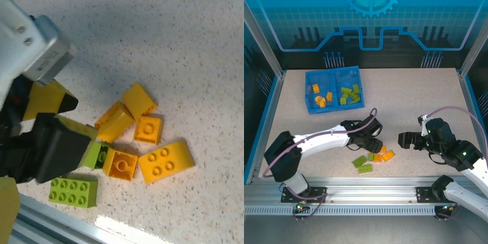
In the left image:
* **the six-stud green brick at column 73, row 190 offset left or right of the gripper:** left: 8.9 centimeters
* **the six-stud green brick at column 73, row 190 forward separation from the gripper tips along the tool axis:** 17.3 centimeters
